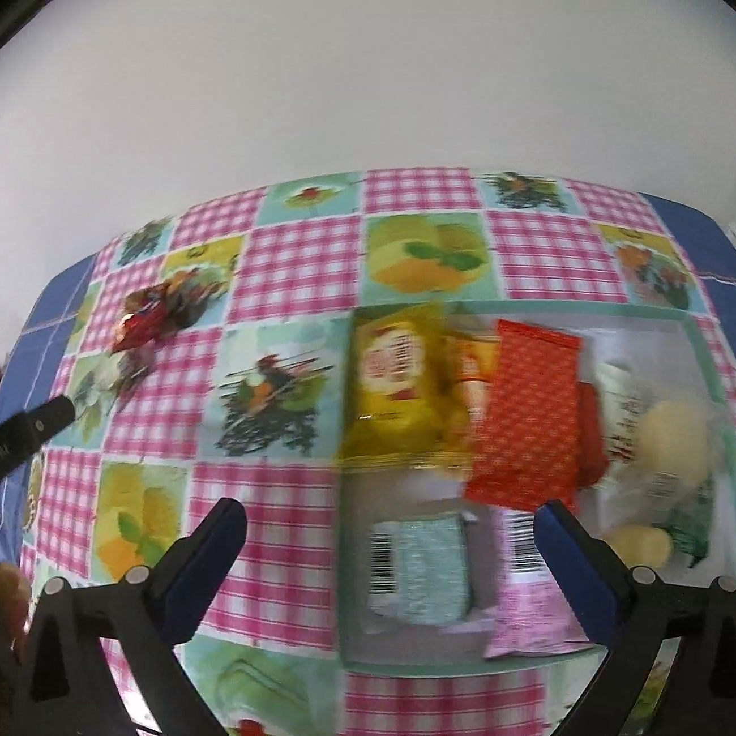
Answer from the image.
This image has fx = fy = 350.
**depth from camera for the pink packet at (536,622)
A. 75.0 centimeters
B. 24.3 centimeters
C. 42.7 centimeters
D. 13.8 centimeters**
D

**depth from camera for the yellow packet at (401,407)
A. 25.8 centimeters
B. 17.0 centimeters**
B

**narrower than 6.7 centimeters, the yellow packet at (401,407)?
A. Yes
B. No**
A

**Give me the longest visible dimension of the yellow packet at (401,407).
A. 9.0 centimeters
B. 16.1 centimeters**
A

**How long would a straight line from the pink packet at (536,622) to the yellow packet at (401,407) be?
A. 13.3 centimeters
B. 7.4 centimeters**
A

